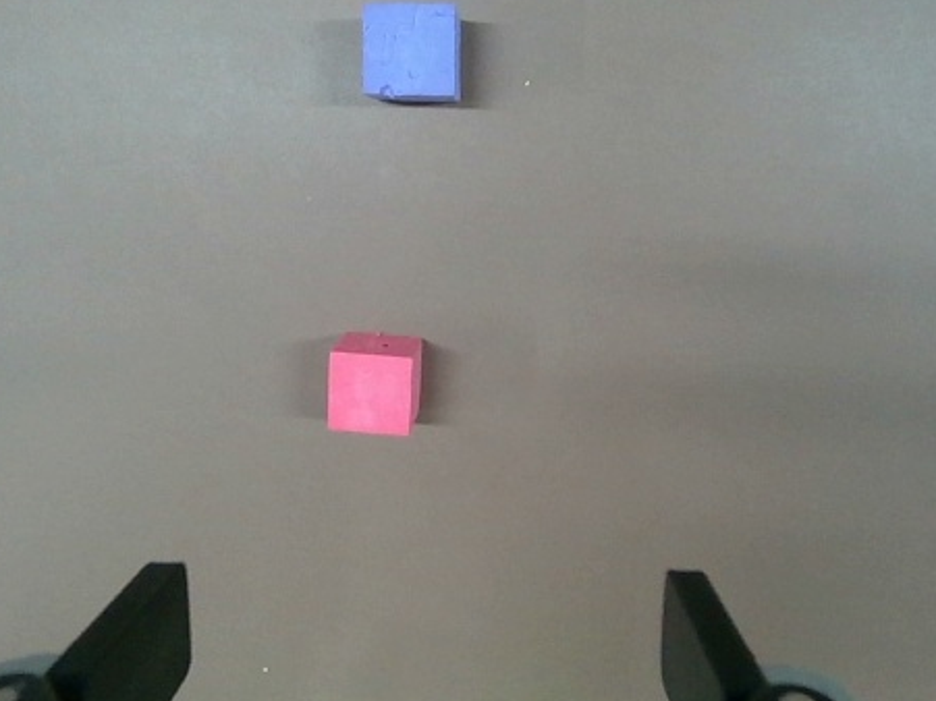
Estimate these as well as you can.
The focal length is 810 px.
* **the red-pink cube at <374, 384> along-axis offset from fingertips:** 16.2in
* **tool tip to the purple cube at <411, 52>:** 17.0in
